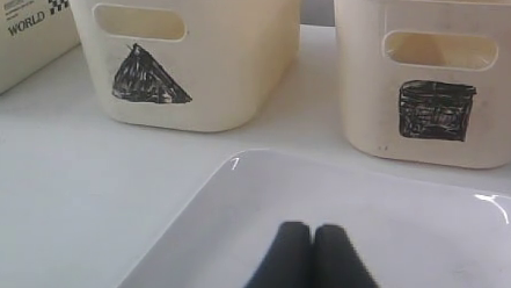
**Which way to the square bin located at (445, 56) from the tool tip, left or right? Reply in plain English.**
With the gripper as reference, the square bin located at (445, 56) sits to the right.

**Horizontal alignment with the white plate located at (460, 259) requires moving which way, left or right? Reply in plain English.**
The white plate lies to the gripper's right.

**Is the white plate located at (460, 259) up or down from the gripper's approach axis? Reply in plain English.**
For pointing at the white plate located at (460, 259), the required vertical shift in the gripper's own frame is down.

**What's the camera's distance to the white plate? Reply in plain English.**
The distance from the camera to the white plate is 364 mm.

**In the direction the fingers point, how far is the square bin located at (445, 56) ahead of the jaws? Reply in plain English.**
Looking down the gripper's axis, the fingertips are behind the square bin located at (445, 56) by 349 mm.

